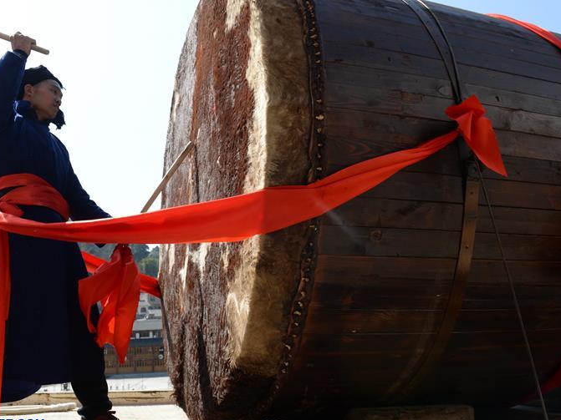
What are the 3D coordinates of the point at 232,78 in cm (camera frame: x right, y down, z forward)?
(-20, -54, 228)

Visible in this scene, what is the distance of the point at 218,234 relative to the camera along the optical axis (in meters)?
1.89

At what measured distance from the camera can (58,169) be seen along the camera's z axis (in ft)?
8.46

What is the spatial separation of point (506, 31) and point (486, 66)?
1.34 ft

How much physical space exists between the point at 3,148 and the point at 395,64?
168cm

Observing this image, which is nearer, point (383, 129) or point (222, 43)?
point (383, 129)

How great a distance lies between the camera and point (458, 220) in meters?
2.06

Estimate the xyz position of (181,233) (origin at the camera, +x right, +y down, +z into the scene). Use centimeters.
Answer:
(-36, 8, 198)

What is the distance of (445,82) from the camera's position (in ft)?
7.09

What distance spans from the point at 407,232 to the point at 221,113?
93cm

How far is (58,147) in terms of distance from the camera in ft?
8.80

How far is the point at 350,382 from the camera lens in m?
2.11

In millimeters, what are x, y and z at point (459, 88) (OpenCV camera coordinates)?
(683, -468, 2166)

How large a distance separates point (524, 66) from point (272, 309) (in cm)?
152

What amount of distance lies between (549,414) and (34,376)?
7.34ft

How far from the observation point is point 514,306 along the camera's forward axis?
2.21m

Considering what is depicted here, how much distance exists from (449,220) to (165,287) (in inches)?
75.1

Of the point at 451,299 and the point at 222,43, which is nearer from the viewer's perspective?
the point at 451,299

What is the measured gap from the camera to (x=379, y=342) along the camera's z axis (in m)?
2.04

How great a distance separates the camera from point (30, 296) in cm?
230

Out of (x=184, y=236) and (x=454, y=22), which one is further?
(x=454, y=22)
